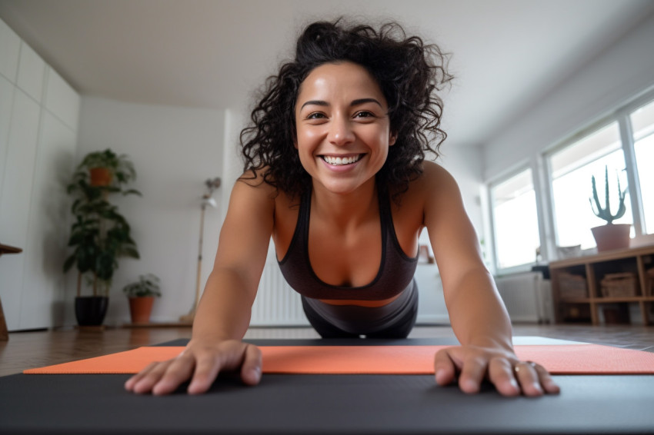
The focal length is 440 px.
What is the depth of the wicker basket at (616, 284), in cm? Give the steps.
Edge pixels: (600, 284), (636, 284)
Physical size ≈ 30.2 cm
Size in pixels = 636 - 600 = 36 px
Distance = focal length * physical size / size in pixels = 440 * 30.2 / 36 = 369.1 cm
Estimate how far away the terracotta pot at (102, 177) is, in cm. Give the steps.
Edge pixels: (89, 176), (113, 176)
Physical size ≈ 23.4 cm
Size in pixels = 113 - 89 = 24 px
Distance = focal length * physical size / size in pixels = 440 * 23.4 / 24 = 429.0 cm
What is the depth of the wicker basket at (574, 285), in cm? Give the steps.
Edge pixels: (558, 285), (586, 285)
Physical size ≈ 27.9 cm
Size in pixels = 586 - 558 = 28 px
Distance = focal length * physical size / size in pixels = 440 * 27.9 / 28 = 438.4 cm
